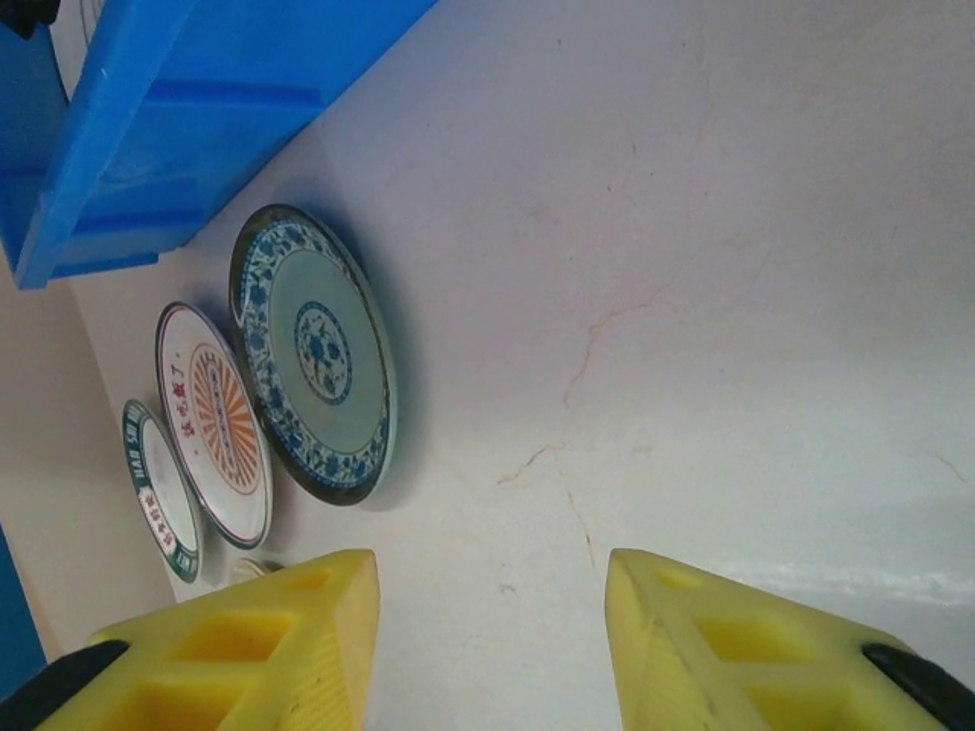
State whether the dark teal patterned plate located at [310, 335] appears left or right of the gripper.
Left
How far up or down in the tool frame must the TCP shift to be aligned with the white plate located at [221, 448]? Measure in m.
Down 0.182 metres
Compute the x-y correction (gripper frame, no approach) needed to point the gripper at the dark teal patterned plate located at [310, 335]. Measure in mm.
Left 94 millimetres / down 53 millimetres
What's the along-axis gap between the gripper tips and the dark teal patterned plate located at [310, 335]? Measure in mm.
214 millimetres
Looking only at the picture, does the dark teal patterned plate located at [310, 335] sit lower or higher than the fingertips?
Higher
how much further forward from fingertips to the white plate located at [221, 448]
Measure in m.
0.298 metres
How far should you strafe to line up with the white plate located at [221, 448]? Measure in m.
Left 0.200 metres
